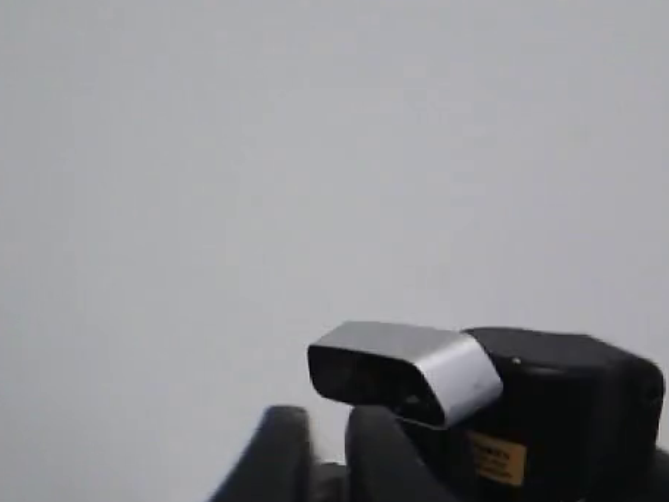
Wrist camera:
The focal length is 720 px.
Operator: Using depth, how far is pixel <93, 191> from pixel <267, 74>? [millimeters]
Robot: Around 205 mm, point to point.
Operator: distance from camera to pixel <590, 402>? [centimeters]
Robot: 24.0 cm from the camera.
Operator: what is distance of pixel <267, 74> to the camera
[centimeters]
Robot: I'd say 59.1 cm.
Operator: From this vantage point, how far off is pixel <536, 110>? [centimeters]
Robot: The depth is 53.3 cm.
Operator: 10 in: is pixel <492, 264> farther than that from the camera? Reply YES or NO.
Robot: YES
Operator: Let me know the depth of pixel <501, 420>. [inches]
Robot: Somewhere near 9.8 in.
